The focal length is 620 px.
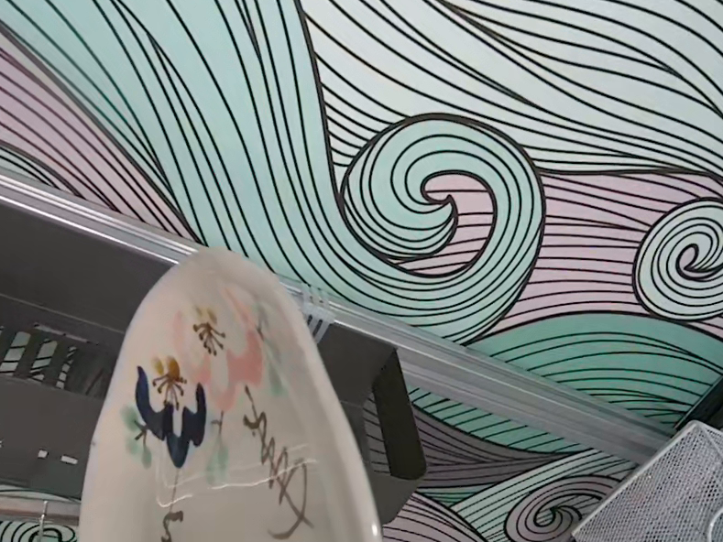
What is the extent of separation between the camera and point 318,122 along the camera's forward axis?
38.6 cm

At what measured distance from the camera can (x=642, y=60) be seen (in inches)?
15.54

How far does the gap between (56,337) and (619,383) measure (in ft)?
1.435

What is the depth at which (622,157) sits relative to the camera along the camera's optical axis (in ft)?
1.390

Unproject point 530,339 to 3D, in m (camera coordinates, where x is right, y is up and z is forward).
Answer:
(0.138, -0.053, 0.492)

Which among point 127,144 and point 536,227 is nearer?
point 127,144

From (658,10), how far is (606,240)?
0.481ft

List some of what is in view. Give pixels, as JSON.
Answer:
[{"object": "cream flower plate", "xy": [225, 531]}]

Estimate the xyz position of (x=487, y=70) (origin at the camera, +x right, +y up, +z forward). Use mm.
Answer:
(79, 114, 384)

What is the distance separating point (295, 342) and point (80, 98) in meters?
0.308

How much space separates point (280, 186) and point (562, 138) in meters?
0.187

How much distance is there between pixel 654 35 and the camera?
38.8 centimetres

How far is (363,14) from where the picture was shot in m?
0.361

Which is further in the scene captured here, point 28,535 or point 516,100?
point 28,535

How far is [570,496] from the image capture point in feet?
1.965

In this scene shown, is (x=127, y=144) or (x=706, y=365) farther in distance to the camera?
(x=706, y=365)

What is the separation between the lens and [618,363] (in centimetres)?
51.4

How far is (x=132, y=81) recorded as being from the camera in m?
0.362
